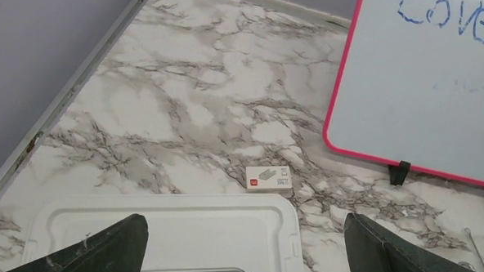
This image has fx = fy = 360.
**If you removed whichever of the white rectangular plastic lid seen at (x=185, y=238) or the small white card seen at (x=268, y=177) is further right in the image, which would remain? Return JSON.**
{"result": "the white rectangular plastic lid"}

**With a barrier placed midway between the small white card seen at (x=268, y=177) and the white rectangular plastic lid seen at (x=185, y=238), which side of it in the image, left or right, would the arm reach to grab the white rectangular plastic lid seen at (x=185, y=238)? Return JSON.**
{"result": "left"}

